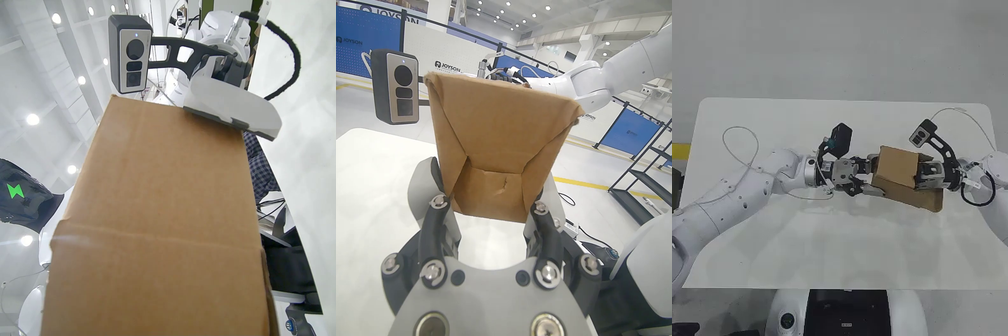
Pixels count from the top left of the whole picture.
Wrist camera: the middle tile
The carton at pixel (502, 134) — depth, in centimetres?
The depth is 9 centimetres.
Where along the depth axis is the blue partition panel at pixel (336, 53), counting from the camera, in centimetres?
Around 192 centimetres.
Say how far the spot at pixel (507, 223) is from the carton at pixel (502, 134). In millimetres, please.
I'd say 319 millimetres.
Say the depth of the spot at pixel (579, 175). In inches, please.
I'd estimate 89 inches.
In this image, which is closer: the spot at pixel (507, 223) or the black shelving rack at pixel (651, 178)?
The spot at pixel (507, 223) is in front.
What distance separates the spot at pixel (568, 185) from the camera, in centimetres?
About 195 centimetres from the camera.
